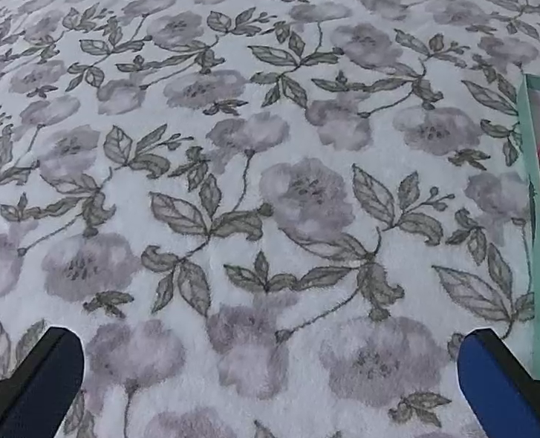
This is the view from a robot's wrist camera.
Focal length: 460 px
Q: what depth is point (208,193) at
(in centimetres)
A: 33.9cm
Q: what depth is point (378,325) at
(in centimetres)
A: 27.2cm
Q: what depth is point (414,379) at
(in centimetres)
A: 25.1cm
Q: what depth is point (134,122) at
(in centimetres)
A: 39.0cm
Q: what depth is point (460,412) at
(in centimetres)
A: 23.6cm
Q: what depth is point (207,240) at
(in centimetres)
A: 31.7cm
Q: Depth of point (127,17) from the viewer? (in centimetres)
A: 50.1cm
